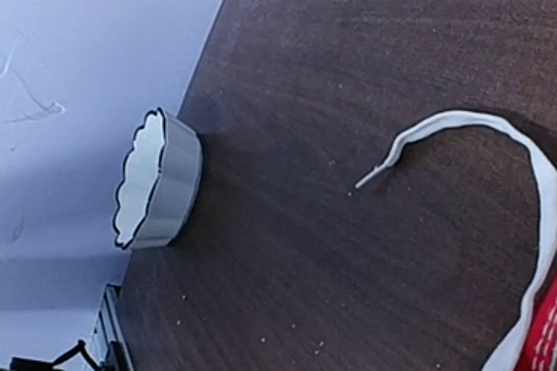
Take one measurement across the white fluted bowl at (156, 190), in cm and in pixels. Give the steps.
Actual size ≈ 12.1 cm
Edges: (142, 247), (175, 119)
Size in pixels = √((175 − 142)² + (247 − 119)²) = 132 px
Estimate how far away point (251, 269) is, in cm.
34.1
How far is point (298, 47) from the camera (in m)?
0.349
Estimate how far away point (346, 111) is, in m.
0.284
